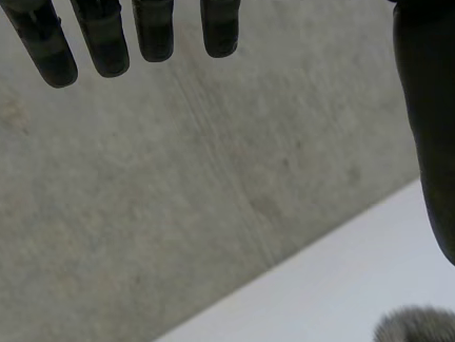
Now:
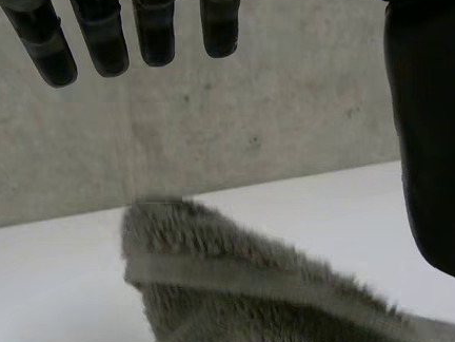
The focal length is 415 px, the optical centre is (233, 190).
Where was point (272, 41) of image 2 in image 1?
[337, 84]
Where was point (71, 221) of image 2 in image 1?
[233, 299]
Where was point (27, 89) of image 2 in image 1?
[165, 207]
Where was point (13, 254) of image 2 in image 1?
out of view
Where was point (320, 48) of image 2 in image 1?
[379, 69]
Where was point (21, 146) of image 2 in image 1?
[176, 253]
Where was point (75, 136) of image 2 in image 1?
[211, 229]
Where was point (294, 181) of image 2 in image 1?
[401, 193]
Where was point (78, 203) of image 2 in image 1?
[232, 281]
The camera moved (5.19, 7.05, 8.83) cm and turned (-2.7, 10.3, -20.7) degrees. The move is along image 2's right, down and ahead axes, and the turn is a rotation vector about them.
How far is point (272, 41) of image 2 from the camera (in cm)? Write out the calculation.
Same point in image 1: (337, 84)
Lens distortion: small
With the camera's turn undone = (337, 84) rotated by (2.7, -10.3, 20.7) degrees = (296, 97)
Shift in y = 97 - 41 = 56 px
Pixels from centre = 97 - 190 = -93 px
Depth = (focal length * move down - pixels from centre * move ahead) / shift = (415 * 7.05 - (-93) * 8.83) / 56 = (2925.75 - (-821.19)) / 56 = 3746.94 / 56 = 66.9 cm
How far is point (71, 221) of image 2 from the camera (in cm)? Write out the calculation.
Same point in image 1: (233, 299)
Lens distortion: small
With the camera's turn undone = (233, 299) rotated by (2.7, -10.3, 20.7) degrees = (124, 260)
Shift in x = 124 - 71 = 53 px
Pixels from centre = 124 - 233 = -109 px
Depth = (focal length * move right - pixels from centre * move ahead) / shift = (415 * 5.19 - (-109) * 8.83) / 53 = (2153.85 - (-962.47)) / 53 = 3116.32 / 53 = 58.8 cm
